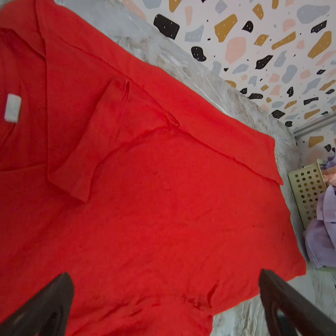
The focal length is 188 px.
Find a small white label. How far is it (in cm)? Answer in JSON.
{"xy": [12, 107], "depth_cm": 18.9}
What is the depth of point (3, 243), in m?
0.156
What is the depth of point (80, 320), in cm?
17.6
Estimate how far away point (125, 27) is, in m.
0.328
